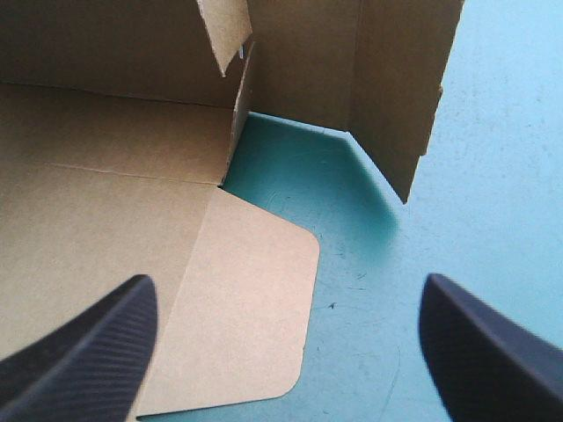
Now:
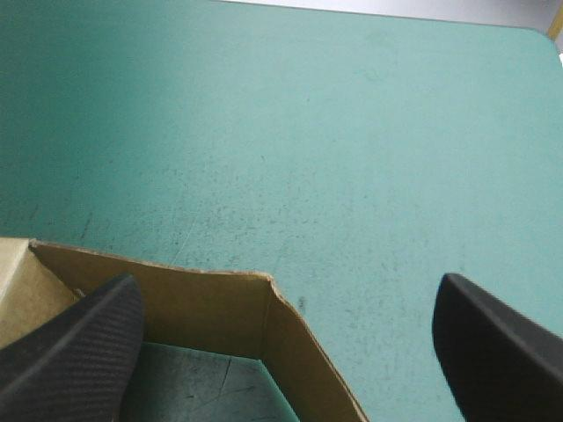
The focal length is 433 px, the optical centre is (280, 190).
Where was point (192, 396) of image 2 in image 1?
[290, 148]
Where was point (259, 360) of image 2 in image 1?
[347, 132]
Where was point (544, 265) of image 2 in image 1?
out of view
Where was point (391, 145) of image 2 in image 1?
[481, 21]
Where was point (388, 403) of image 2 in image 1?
[457, 174]
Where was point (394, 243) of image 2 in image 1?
[476, 79]
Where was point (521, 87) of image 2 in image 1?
out of view
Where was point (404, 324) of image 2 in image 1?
[478, 129]
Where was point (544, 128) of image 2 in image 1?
out of view
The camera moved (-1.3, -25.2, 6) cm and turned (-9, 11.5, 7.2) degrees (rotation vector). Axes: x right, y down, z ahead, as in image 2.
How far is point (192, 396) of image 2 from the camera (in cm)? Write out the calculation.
Same point in image 1: (290, 148)
Lens distortion: small
Without the rotation = (290, 148) rotated by (9, -11.5, -7.2) degrees = (191, 81)
Parallax in y = 81 - 396 = -315 px
Pixels from centre = 81 - 190 = -109 px
Depth = (focal length · move down - pixels from centre · move ahead) / parallax = (433 · (-25.2) - (-109) · 6) / (-315) = (-10911.6 - (-654)) / (-315) = -10257.6 / (-315) = 32.6 cm
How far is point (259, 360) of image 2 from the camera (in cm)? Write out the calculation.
Same point in image 1: (347, 132)
Lens distortion: small
Without the rotation = (347, 132) rotated by (9, -11.5, -7.2) degrees = (248, 59)
Parallax in y = 59 - 360 = -301 px
Pixels from centre = 59 - 190 = -131 px
Depth = (focal length · move down - pixels from centre · move ahead) / parallax = (433 · (-25.2) - (-131) · 6) / (-301) = (-10911.6 - (-786)) / (-301) = -10125.6 / (-301) = 33.6 cm
